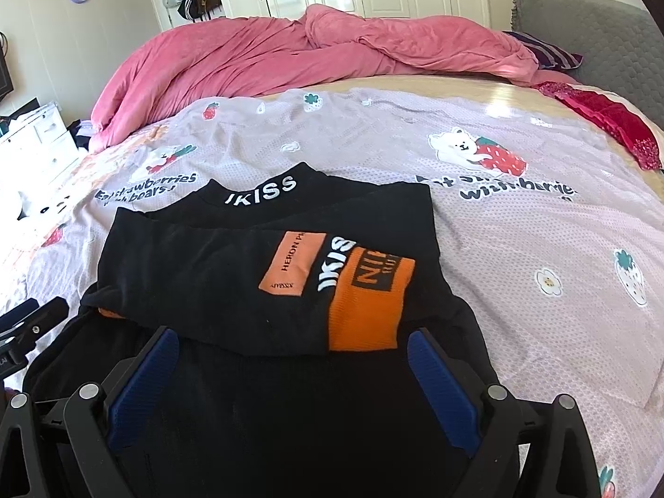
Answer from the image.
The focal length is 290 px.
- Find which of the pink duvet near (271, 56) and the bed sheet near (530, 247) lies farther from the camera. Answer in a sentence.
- From the camera's viewpoint, the farther of the pink duvet near (271, 56) and the bed sheet near (530, 247) is the pink duvet.
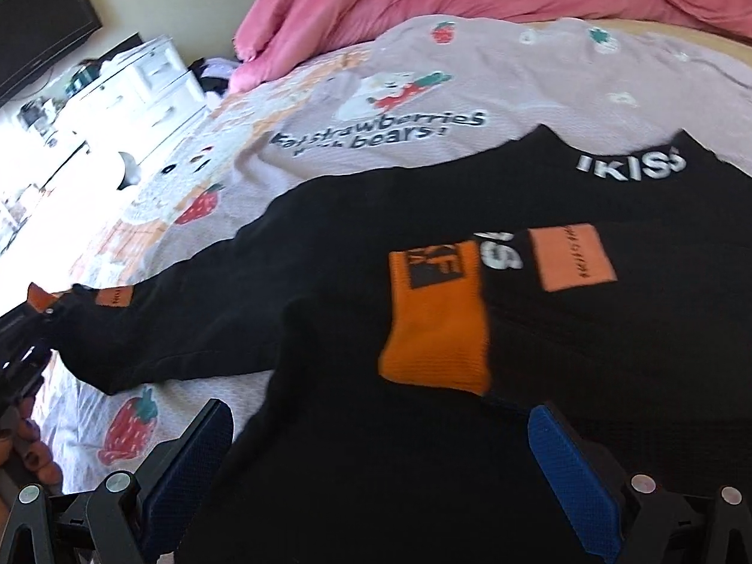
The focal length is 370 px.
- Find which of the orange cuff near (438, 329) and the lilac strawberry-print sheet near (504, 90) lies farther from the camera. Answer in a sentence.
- From the camera's viewpoint, the farther of the orange cuff near (438, 329) and the lilac strawberry-print sheet near (504, 90) is the lilac strawberry-print sheet.
